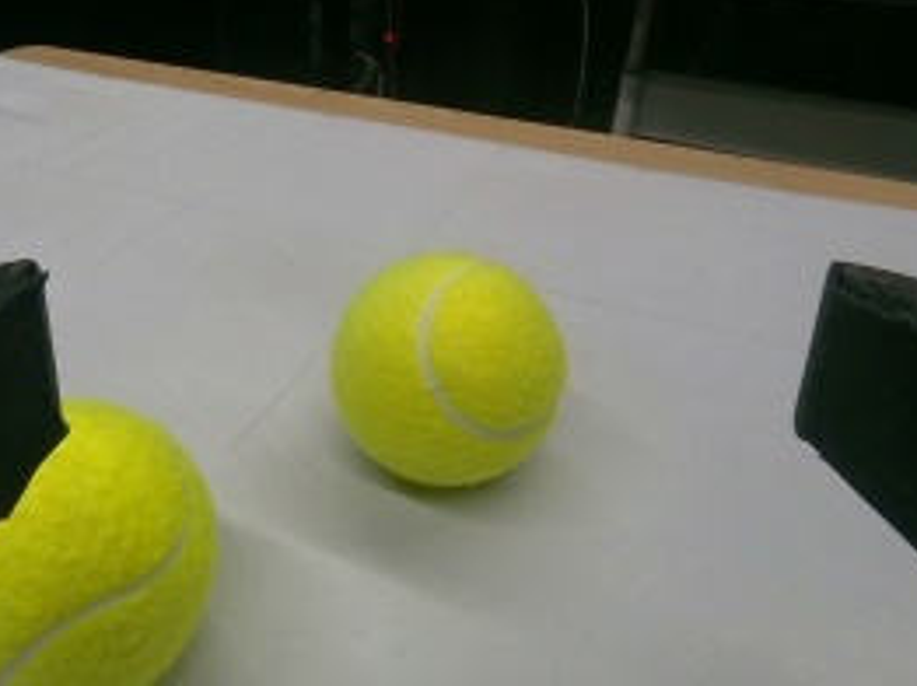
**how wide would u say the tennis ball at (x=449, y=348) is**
0.062 metres

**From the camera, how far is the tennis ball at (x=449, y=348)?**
0.189 metres

